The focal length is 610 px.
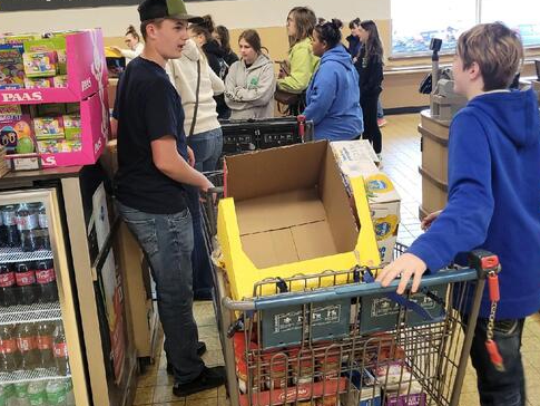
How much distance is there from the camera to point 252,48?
4.89 meters

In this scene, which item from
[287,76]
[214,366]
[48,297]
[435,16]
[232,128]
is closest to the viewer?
[48,297]

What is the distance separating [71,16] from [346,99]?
667 cm

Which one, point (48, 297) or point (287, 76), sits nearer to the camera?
point (48, 297)

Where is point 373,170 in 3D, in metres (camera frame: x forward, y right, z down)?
(2.39, 0.41, -0.13)

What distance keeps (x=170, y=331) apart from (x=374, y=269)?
57.4 inches

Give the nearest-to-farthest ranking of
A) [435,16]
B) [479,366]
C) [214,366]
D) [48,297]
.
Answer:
1. [479,366]
2. [48,297]
3. [214,366]
4. [435,16]

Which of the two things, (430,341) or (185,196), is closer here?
(430,341)

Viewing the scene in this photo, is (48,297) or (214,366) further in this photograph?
(214,366)

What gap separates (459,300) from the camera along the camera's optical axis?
1.82 m

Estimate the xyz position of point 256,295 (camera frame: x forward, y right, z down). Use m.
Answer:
(1.63, -0.04, 0.25)

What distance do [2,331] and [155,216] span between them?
2.66 ft

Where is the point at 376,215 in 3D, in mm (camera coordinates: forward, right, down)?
(2269, 399, 48)

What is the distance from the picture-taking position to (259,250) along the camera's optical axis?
2057 millimetres

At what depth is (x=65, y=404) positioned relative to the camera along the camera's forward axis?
2.64 m

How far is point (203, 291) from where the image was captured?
13.1ft

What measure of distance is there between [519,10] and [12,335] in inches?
435

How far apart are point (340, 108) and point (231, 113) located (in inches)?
42.2

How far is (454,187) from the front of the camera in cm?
173

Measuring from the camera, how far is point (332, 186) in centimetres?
204

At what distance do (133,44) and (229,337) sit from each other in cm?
604

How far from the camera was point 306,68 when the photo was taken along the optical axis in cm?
537

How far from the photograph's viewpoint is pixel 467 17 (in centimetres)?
1102
